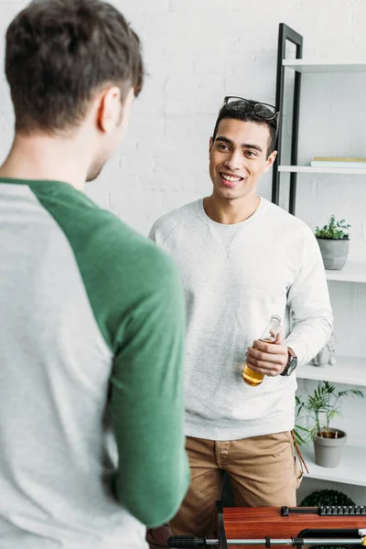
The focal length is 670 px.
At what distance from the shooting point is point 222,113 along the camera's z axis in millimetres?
2029

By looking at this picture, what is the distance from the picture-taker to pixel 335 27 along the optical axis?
104 inches

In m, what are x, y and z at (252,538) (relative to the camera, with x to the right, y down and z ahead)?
(0.18, 0.67, 1.69)

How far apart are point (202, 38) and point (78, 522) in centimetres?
234

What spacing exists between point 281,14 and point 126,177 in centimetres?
94

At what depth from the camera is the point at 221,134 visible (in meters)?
1.98

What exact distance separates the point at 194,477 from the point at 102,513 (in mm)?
1110

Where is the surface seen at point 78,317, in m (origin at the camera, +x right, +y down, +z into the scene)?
(-0.12, 0.05, 0.78)

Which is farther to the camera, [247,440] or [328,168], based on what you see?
[328,168]

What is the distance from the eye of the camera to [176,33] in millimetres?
2830

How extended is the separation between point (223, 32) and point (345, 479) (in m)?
1.85

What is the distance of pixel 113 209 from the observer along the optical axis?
9.96ft

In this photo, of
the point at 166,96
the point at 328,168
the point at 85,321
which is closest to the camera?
the point at 85,321

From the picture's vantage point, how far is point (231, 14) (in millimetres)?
2744

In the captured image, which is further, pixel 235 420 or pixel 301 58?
pixel 301 58

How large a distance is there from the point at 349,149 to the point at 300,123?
0.23 m

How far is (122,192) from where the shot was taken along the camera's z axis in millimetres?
3006

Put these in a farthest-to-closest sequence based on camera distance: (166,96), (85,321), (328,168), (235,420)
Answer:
(166,96)
(328,168)
(235,420)
(85,321)

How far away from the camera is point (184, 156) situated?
2.89 m

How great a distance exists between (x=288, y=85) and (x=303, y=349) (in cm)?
129

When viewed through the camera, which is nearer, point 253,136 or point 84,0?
point 84,0

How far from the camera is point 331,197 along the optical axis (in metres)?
2.75

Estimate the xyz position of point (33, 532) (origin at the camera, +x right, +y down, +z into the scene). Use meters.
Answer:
(-0.19, 0.33, 0.85)
